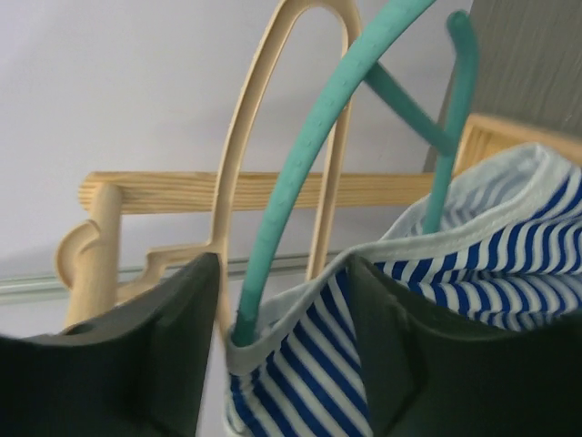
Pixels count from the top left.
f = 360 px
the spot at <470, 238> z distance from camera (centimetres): 16.6
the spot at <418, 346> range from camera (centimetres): 7.0
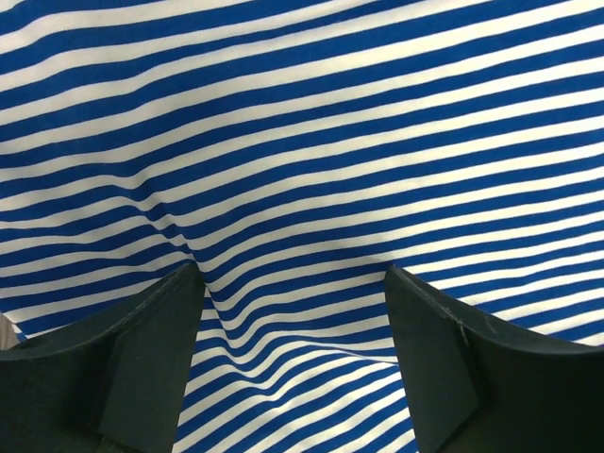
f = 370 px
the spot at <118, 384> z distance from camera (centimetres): 7.7
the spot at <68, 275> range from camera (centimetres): 15.0
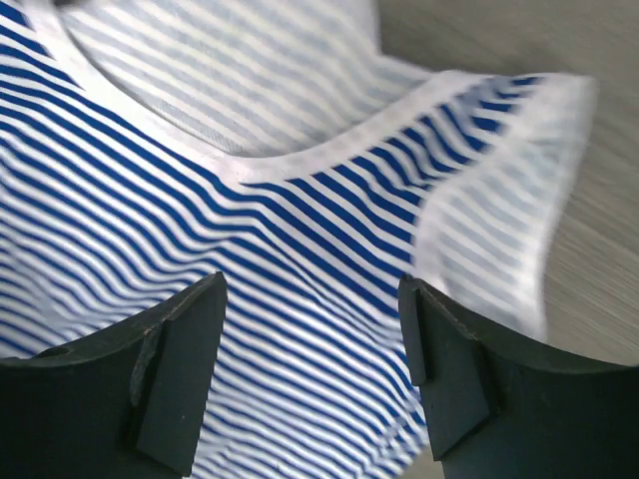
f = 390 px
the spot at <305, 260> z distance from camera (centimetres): 21.5
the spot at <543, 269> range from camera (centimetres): 20.8
